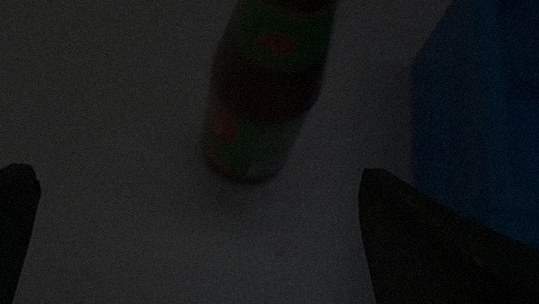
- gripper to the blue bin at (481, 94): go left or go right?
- Right.
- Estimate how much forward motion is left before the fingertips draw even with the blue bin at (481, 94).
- 0.087 m.
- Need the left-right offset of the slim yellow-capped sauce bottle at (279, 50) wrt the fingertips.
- Right: 0.029 m.
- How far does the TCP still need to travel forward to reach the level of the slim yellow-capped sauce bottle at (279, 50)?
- 0.078 m.
